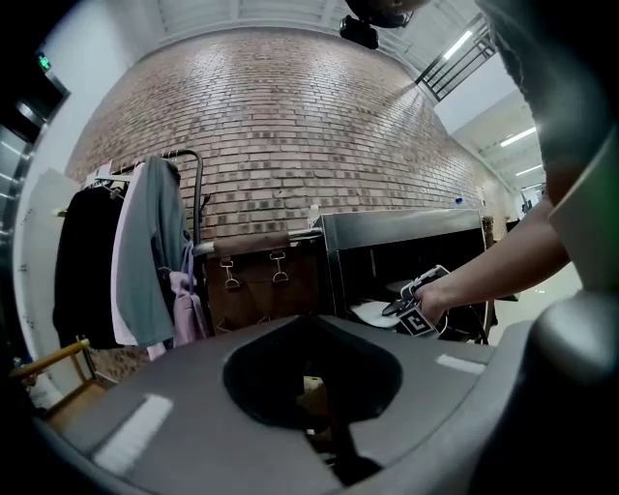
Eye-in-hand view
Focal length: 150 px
camera-to-point column 360, row 202 distance (centimetres): 84.8
point column 355, row 140 camera depth (centimetres): 90.2
distance from camera to point column 218, row 165 (centimetres): 68.7
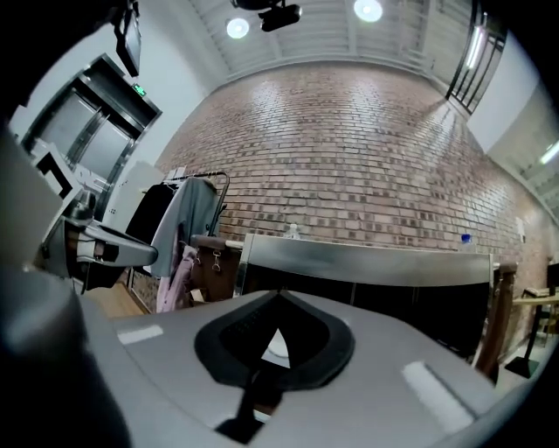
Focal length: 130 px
camera-to-point column 301, row 127 distance (centimetres): 107.8
point column 173, row 208 camera depth (centimetres): 51.2
distance from camera to point column 261, row 255 (centimetres): 31.5
